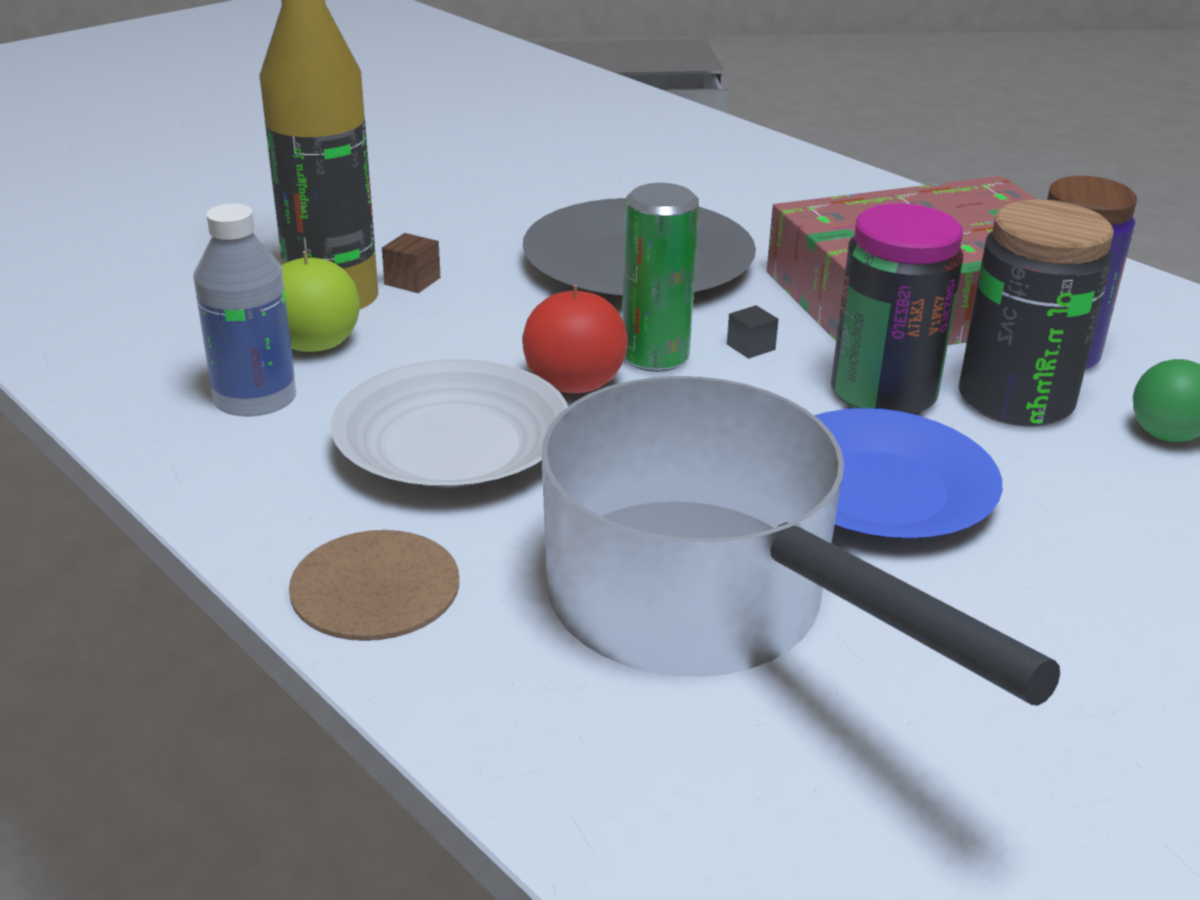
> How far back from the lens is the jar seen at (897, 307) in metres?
0.931 m
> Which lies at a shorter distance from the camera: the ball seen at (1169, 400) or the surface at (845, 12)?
the ball seen at (1169, 400)
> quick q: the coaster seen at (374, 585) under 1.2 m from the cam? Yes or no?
yes
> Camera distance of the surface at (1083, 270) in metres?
0.908 m
